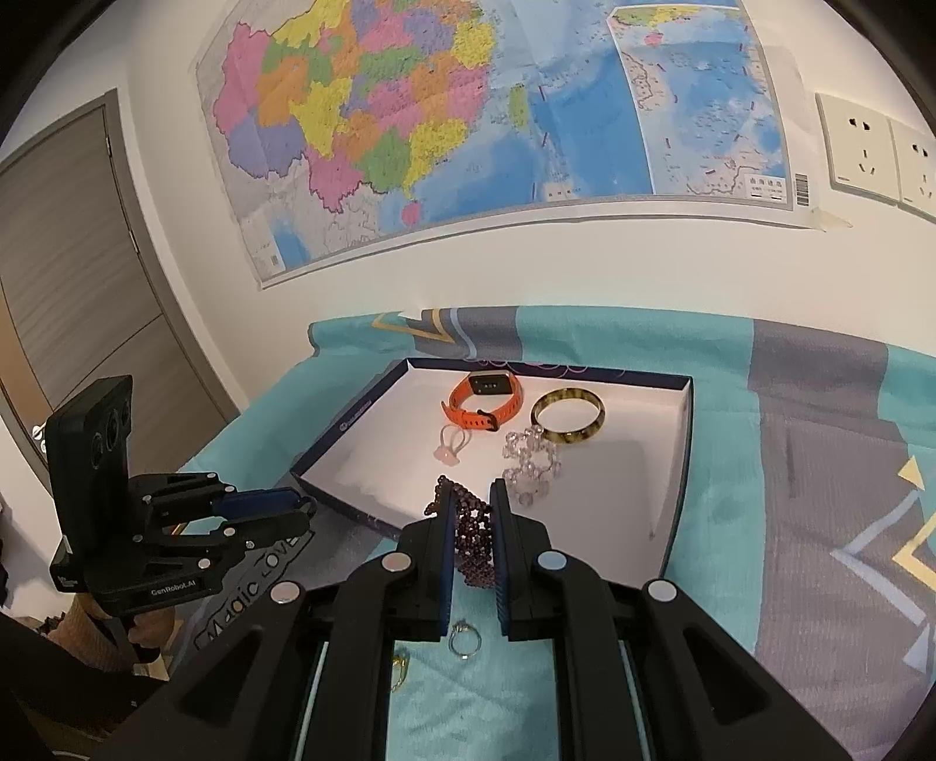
In a coordinate system for this image where y increases upward, would the coloured map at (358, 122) get a higher y value than the orange watch?
yes
Reading the photo row by row from the bottom, which of the orange watch or the coloured map would you reach first?
the orange watch
